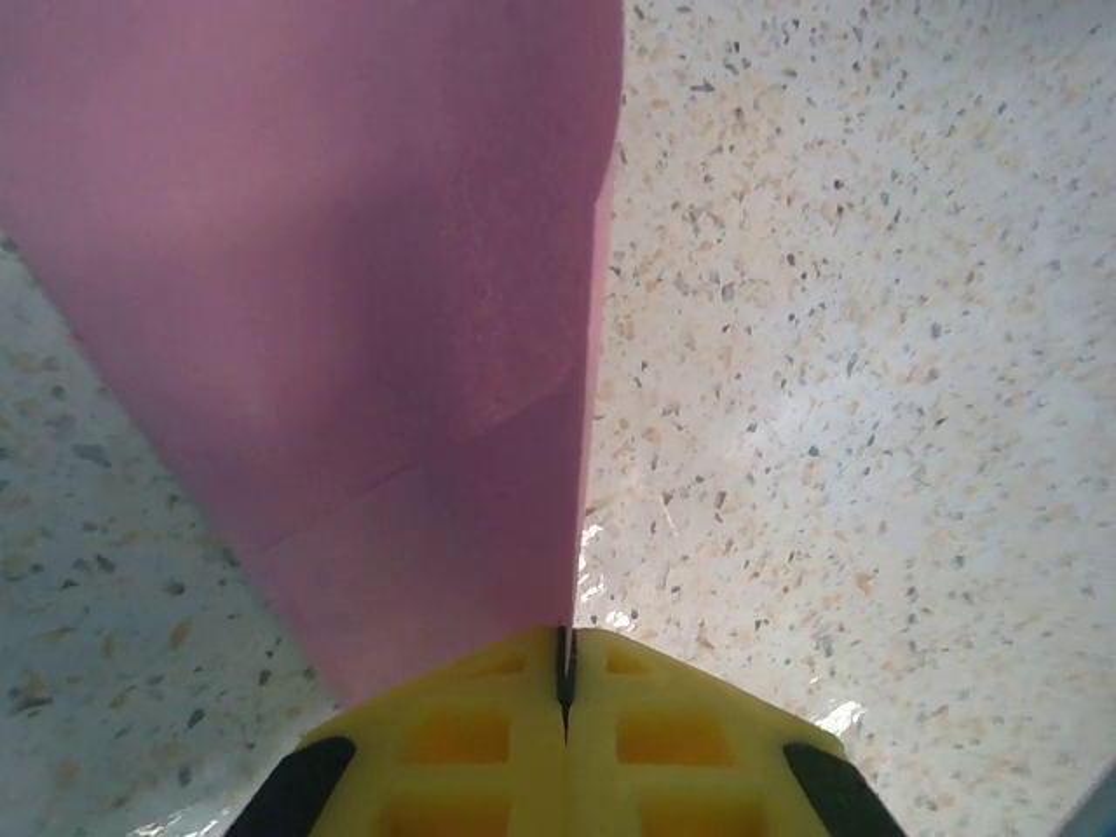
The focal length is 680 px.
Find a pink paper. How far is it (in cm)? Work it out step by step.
Location: (311, 225)
Endpoints: (86, 351), (595, 351)
Span in the image = 595 - 86 = 509 px
Actual span ≈ 7.6 cm
Distance from the camera = focal length × actual span / span in the image = 680 × 7.6 / 509 = 10.2 cm
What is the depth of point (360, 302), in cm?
10.2
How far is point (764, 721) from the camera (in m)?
0.066
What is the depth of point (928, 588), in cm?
16.3
